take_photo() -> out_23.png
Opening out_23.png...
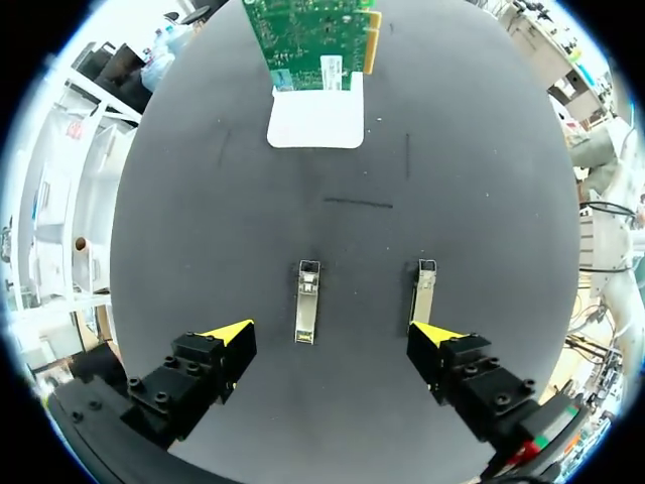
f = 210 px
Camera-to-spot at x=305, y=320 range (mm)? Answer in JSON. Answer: {"value_mm": 149}
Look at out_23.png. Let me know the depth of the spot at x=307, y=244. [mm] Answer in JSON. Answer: {"value_mm": 157}
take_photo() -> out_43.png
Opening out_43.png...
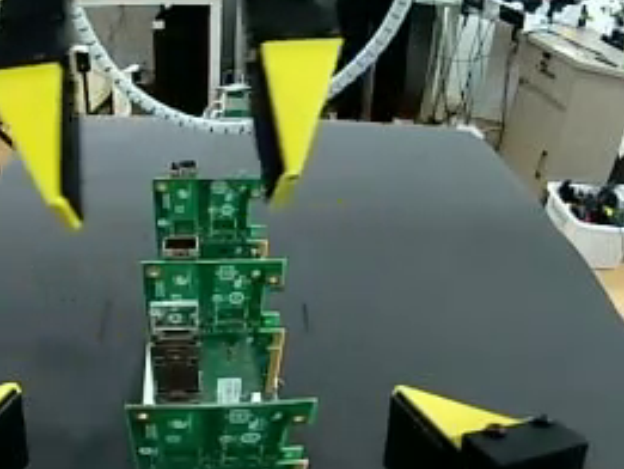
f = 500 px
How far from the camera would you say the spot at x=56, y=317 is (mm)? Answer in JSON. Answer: {"value_mm": 366}
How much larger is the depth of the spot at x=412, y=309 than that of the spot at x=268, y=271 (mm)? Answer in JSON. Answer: {"value_mm": 208}
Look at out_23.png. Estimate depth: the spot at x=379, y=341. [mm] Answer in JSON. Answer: {"value_mm": 153}
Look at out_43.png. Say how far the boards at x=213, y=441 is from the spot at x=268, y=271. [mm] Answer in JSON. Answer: {"value_mm": 84}
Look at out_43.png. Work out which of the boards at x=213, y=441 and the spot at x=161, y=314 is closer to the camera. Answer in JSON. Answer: {"value": "boards at x=213, y=441"}
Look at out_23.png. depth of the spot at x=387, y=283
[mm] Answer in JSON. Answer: {"value_mm": 155}
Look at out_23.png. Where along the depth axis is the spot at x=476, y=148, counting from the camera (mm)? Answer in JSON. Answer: {"value_mm": 157}
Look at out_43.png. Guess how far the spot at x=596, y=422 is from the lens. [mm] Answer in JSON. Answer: {"value_mm": 346}
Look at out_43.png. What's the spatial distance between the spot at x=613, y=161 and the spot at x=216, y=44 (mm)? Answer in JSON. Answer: {"value_mm": 1883}
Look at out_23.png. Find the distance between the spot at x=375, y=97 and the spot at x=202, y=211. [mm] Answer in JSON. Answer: {"value_mm": 188}
